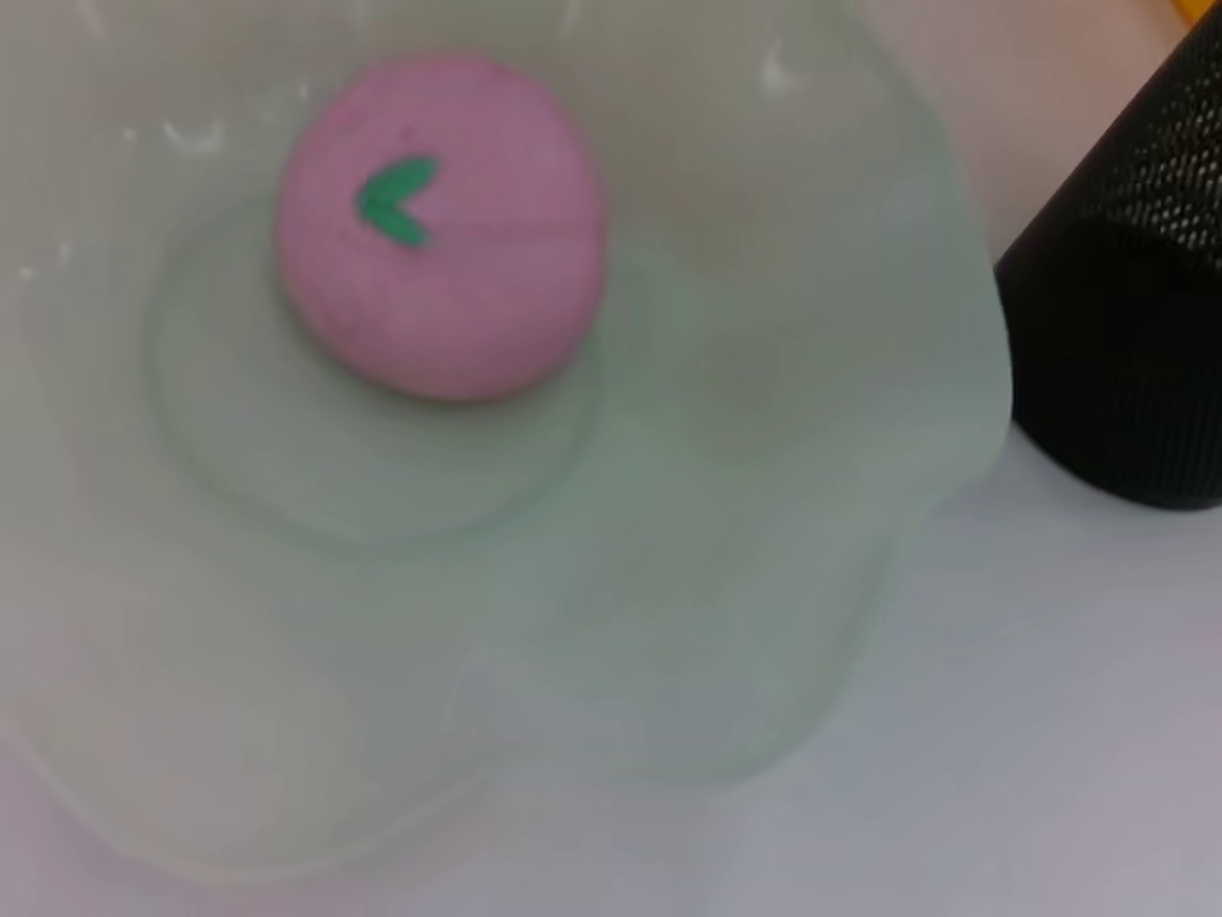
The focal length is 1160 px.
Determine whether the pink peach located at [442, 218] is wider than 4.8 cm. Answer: yes
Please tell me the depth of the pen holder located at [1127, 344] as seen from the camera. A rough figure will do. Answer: By my estimate, the pen holder located at [1127, 344] is 24 cm from the camera.
